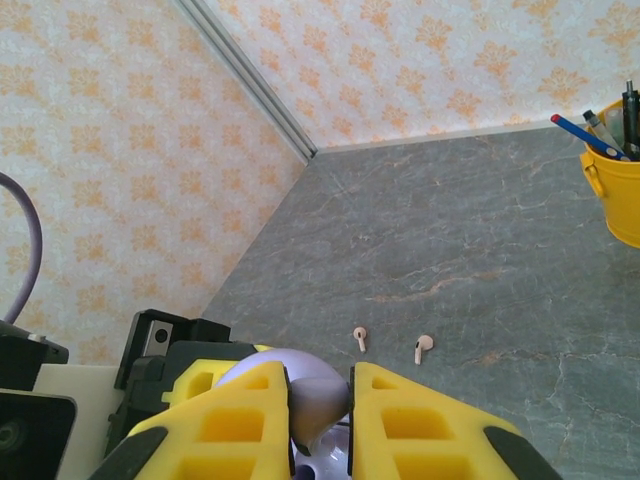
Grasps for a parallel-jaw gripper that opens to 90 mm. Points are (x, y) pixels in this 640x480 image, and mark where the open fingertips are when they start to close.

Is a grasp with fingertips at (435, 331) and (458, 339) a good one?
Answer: No

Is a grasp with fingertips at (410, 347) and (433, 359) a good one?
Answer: Yes

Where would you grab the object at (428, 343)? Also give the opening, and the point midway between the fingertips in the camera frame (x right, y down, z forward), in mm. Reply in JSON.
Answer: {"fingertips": [[413, 333], [434, 366]], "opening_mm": 49, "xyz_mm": [110, 124, 430]}

